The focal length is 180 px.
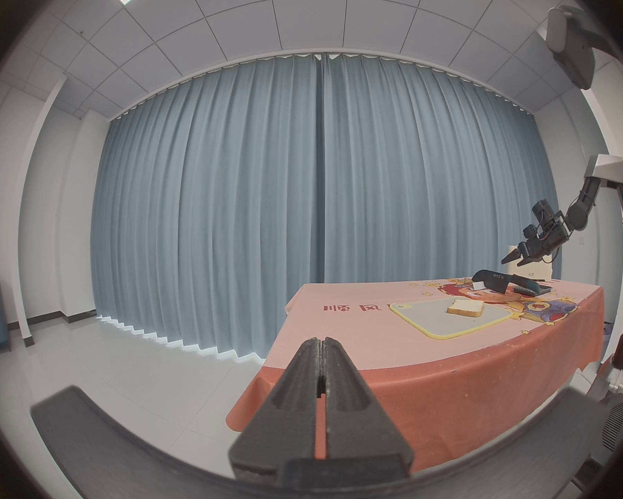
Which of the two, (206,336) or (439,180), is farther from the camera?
(206,336)

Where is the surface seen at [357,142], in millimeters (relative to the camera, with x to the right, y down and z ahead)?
(333, -786, 1176)

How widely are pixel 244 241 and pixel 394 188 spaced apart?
116.3cm

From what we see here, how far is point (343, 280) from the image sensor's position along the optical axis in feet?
4.023

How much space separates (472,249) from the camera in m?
1.125

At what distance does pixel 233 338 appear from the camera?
4.343 ft

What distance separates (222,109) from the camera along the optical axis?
3.972ft

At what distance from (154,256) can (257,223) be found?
105.4cm

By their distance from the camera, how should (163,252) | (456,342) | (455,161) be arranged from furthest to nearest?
1. (163,252)
2. (455,161)
3. (456,342)

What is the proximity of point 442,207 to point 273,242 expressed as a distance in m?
1.297

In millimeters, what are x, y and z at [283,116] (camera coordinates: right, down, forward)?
(-222, -1043, 1197)

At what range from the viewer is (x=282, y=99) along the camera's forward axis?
1199 millimetres

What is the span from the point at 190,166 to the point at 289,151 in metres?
0.856

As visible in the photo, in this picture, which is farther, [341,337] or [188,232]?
[188,232]

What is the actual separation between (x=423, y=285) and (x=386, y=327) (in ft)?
1.417

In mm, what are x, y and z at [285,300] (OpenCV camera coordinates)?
(-188, 359, 1243)

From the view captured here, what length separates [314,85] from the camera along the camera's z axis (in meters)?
1.163

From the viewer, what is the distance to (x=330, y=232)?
1192 mm

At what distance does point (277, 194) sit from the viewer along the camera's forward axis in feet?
4.031

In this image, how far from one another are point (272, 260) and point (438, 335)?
3.719 ft

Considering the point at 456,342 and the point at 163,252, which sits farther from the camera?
the point at 163,252

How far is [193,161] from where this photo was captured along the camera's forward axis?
4.085 ft

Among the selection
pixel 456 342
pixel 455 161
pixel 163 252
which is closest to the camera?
pixel 456 342
